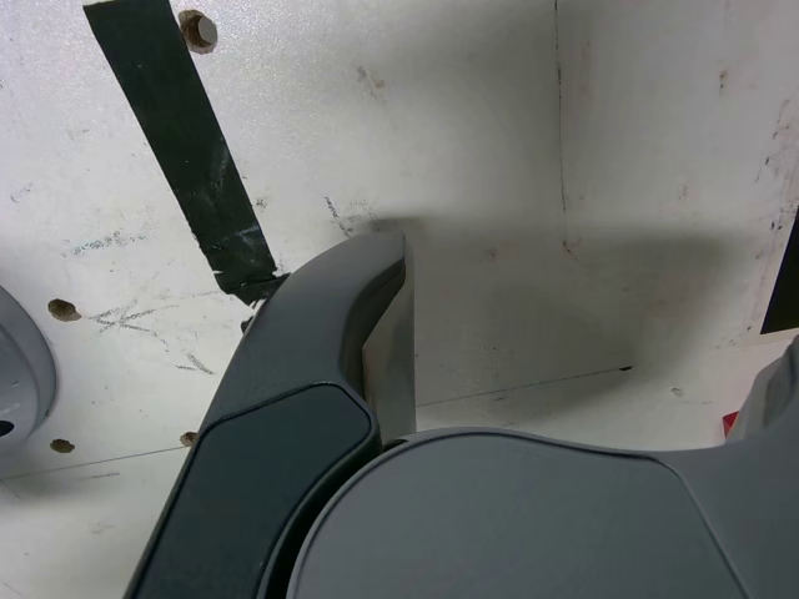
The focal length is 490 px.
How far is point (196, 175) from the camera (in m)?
0.134
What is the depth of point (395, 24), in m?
0.118
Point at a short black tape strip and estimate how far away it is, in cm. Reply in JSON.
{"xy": [187, 151], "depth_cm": 13.1}
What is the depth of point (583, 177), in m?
0.144
